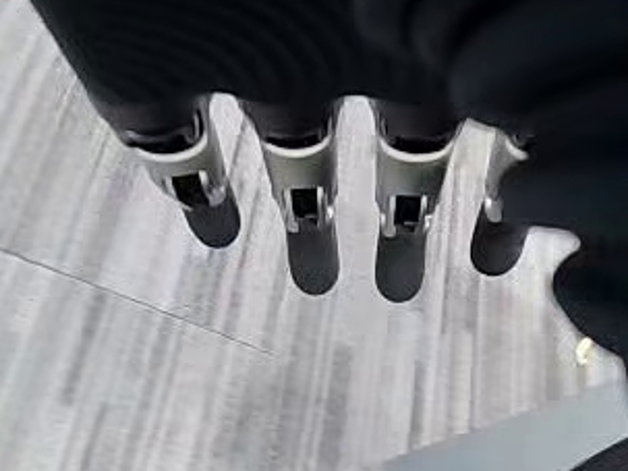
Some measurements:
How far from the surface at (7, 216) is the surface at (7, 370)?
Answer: It's about 154 millimeters.
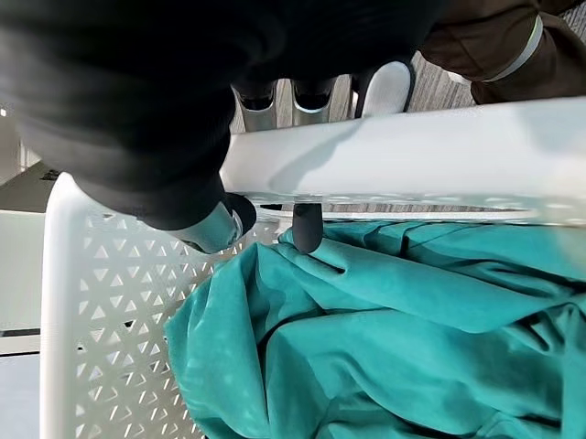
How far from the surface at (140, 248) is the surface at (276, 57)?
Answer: It's about 130 millimeters.
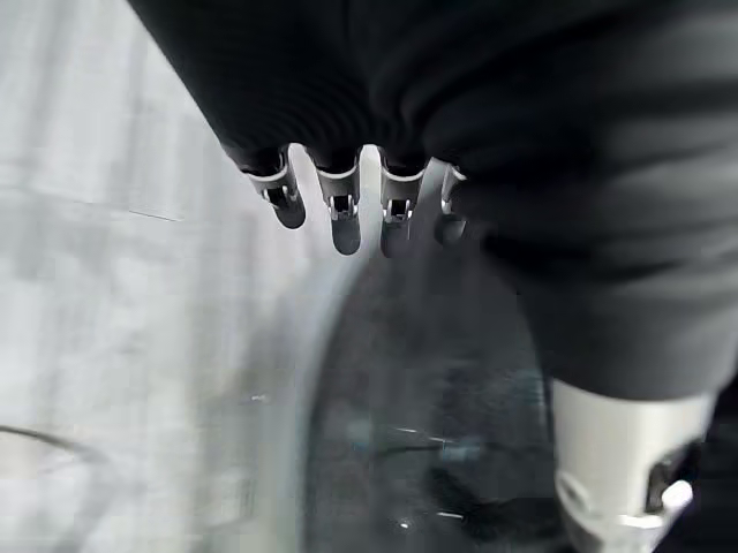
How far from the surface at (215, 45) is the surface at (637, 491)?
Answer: It's about 136 millimeters.
